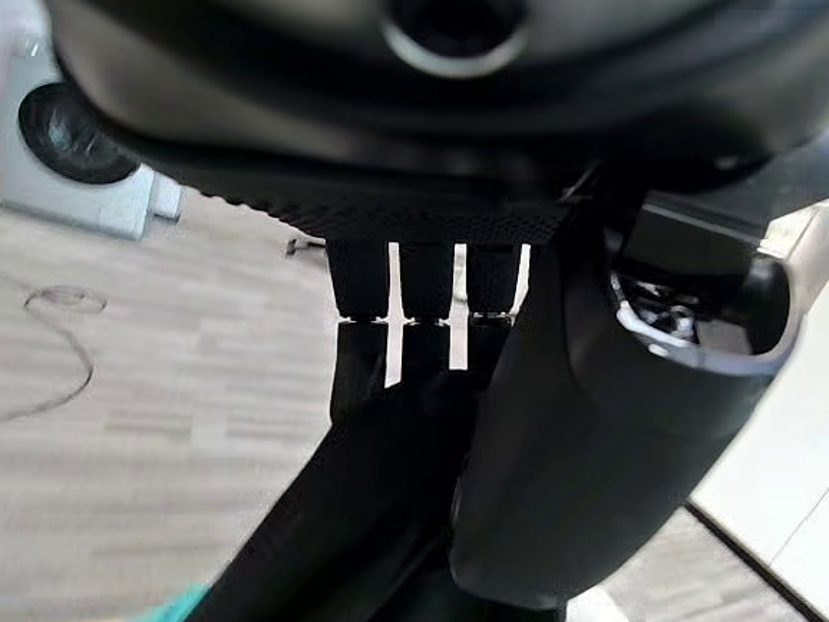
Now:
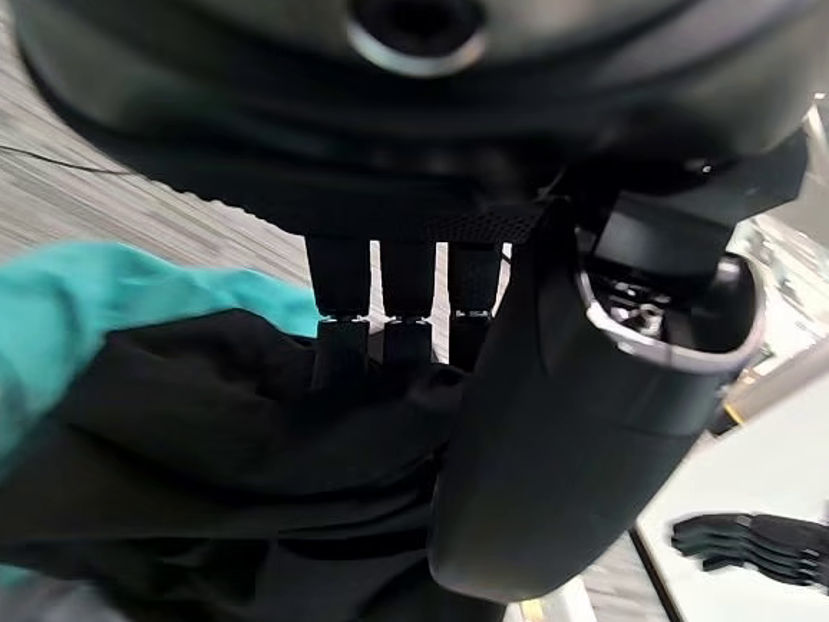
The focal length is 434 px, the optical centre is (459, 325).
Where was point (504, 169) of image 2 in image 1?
on the gripper
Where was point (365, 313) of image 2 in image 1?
moved
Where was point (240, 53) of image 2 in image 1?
on the gripper
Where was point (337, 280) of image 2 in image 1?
moved
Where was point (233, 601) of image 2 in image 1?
out of view
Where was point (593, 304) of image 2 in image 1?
moved
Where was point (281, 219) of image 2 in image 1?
on the gripper
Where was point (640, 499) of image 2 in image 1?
on the gripper
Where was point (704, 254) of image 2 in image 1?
on the gripper
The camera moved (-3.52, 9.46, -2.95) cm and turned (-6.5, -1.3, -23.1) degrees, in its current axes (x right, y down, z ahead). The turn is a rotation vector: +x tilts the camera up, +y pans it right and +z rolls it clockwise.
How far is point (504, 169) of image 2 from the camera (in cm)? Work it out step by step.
Same point in image 1: it moves with the camera, so can't triangulate
Depth by eye ≈ 6.6 cm
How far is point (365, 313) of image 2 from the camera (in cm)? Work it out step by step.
Same point in image 1: it moved, so can't triangulate
Depth by eye ≈ 15.3 cm
